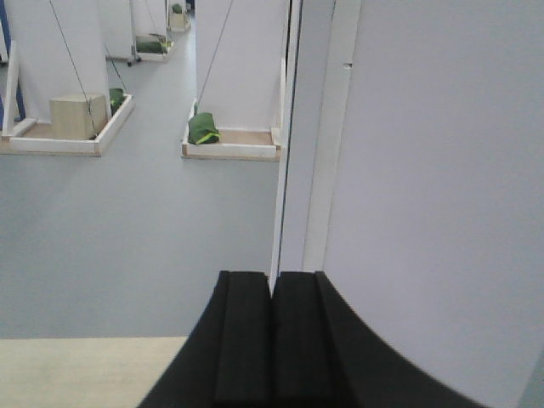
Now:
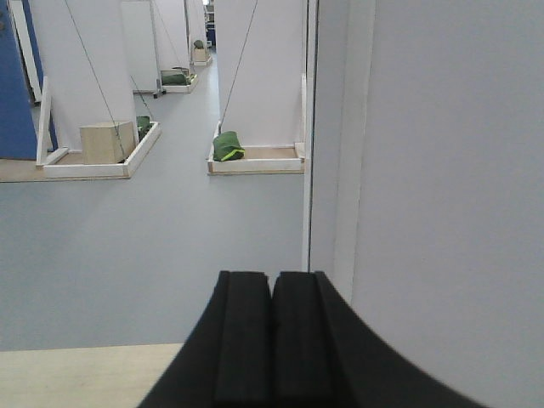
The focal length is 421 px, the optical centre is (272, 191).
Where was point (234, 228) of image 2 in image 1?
[206, 216]
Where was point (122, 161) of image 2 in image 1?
[93, 138]
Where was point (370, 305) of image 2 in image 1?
hidden
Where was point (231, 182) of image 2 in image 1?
[205, 166]
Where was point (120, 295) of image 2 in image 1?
[88, 283]
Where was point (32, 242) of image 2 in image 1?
out of view
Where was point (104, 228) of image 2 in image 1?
[73, 210]
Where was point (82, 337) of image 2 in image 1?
[48, 326]
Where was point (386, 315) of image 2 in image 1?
hidden
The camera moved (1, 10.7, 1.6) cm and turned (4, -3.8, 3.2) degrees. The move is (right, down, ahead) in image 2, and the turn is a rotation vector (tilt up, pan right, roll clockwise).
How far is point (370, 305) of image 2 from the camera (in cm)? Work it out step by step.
Match in image 1: hidden, so can't triangulate
Depth ≈ 60.7 cm
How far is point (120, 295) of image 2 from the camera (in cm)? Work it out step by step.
Match in image 1: (88, 283)
Lens distortion: small
Without the rotation = (88, 283) rotated by (-4, 3.8, -3.2) degrees = (123, 321)
Shift in y = 321 - 295 = 26 px
Pixels from centre = 321 - 191 = 130 px
Depth = (focal length · move down - pixels from centre · move ahead) / shift = (421 · 10.7 - 130 · 1.6) / 26 = (4504.7 - 208) / 26 = 4296.7 / 26 = 165.3 cm
